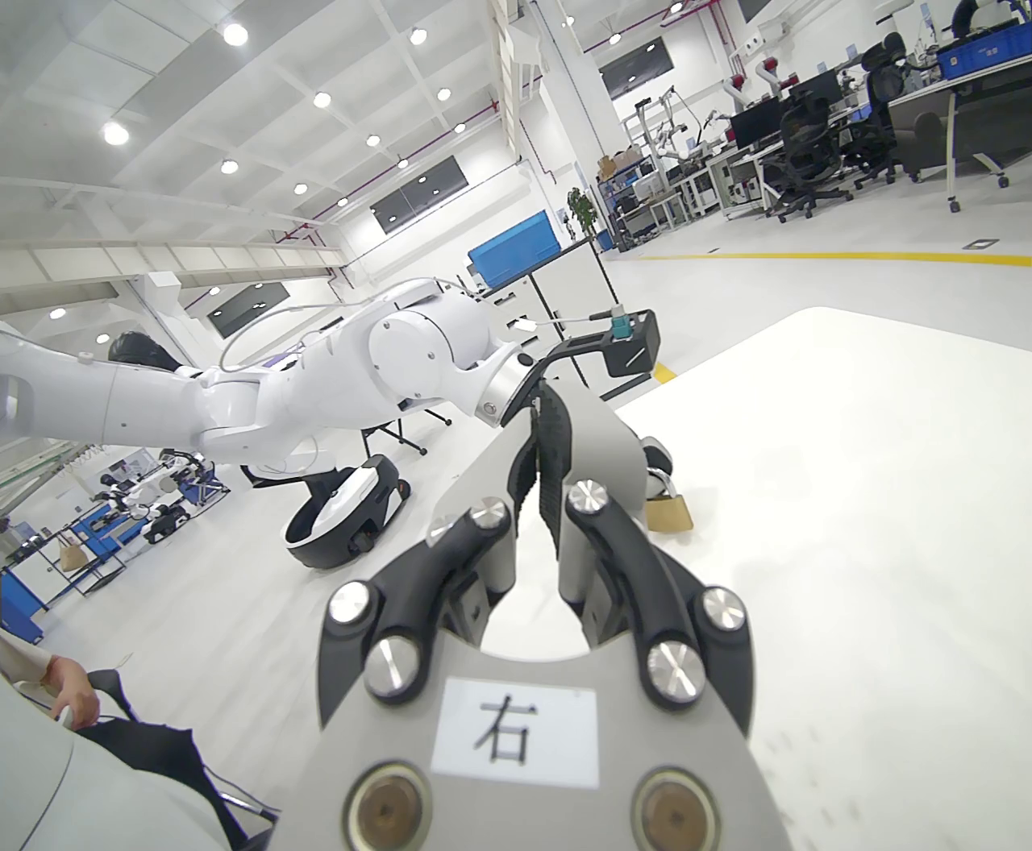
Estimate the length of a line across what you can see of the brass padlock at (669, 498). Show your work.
True size ≈ 5.3 cm
Edges: (669, 476), (669, 533)
Size in pixels = 533 - 476 = 57 px
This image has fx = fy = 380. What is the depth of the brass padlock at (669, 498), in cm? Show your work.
Distance from the camera = focal length · true size / size in pixels = 380 · 5.3 / 57 = 35.3 cm
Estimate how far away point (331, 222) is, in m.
6.55
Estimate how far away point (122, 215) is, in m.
4.05
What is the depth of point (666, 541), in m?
0.34
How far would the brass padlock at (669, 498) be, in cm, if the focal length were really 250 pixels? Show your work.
Distance from the camera = focal length · true size / size in pixels = 250 · 5.3 / 57 = 23.2 cm
